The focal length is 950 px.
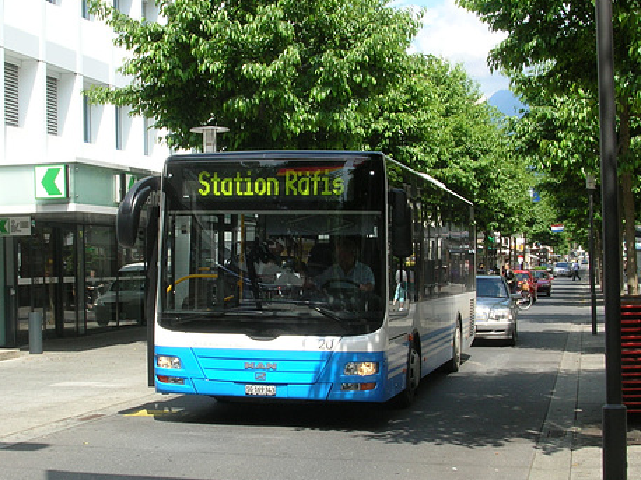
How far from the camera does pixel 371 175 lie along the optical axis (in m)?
10.0

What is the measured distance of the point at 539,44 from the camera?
11.9 metres

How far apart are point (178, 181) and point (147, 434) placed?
2.72 meters

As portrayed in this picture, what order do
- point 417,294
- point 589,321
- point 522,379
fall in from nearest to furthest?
point 417,294 < point 522,379 < point 589,321

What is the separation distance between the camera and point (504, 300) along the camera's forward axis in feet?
70.1

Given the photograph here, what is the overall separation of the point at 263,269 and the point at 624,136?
44.5 ft

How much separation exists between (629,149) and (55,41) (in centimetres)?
1329

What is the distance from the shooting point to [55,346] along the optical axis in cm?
2047

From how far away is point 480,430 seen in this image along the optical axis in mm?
10356

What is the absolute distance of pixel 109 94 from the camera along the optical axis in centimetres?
1897

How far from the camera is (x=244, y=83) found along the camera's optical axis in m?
17.5

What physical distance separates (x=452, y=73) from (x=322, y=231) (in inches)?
1316

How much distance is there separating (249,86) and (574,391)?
26.5 ft

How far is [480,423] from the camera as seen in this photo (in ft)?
35.5

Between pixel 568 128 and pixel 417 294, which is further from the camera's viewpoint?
pixel 568 128

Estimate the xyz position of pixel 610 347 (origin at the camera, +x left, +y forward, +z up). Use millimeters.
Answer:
(-1416, 4682, -527)

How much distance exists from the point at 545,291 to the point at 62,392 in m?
44.7

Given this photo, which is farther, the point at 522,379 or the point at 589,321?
the point at 589,321

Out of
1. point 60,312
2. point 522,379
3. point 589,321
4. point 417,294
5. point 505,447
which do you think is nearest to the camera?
point 505,447

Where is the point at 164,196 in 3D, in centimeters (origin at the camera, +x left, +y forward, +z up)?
(170, 1029, 47)

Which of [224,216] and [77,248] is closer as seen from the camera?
[224,216]

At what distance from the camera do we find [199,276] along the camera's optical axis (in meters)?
10.1

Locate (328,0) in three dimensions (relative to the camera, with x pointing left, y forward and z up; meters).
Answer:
(-0.14, 17.76, 4.44)
